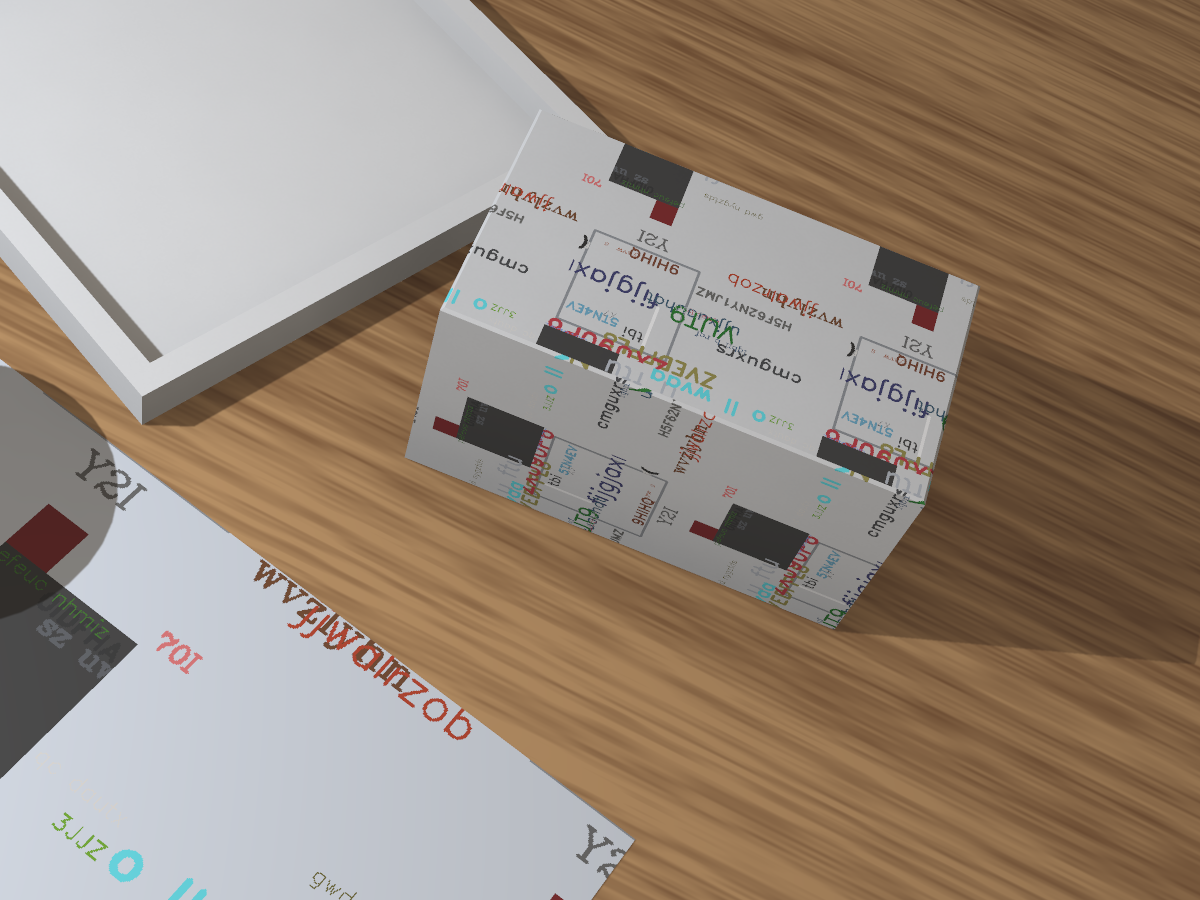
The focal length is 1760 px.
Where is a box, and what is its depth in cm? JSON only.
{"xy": [693, 371], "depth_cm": 43.1}
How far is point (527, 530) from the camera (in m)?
0.48
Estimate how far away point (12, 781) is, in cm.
41.0
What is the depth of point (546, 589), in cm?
46.8
